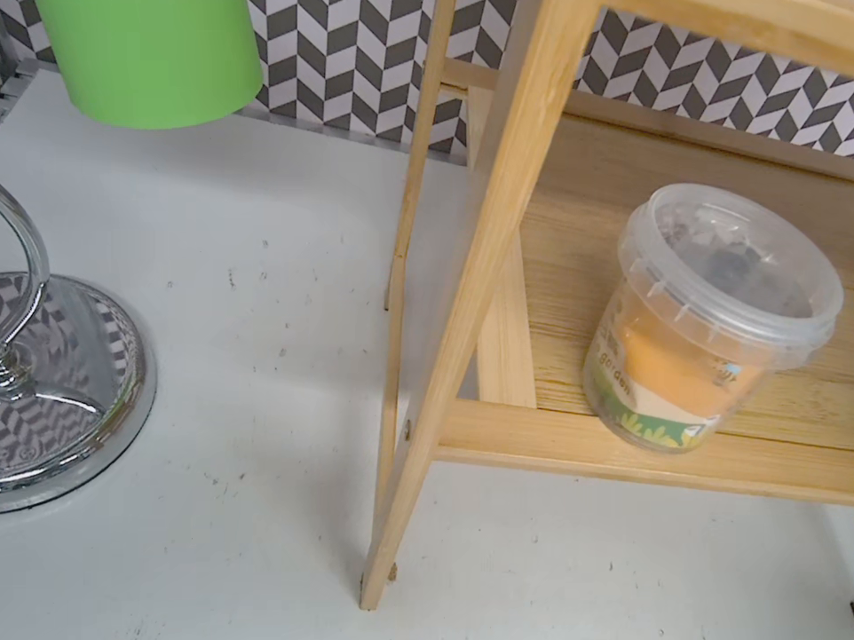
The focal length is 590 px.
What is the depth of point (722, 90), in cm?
56.8
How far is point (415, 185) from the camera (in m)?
0.38
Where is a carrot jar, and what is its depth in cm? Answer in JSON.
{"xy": [729, 298], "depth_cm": 16.7}
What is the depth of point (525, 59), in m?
0.11
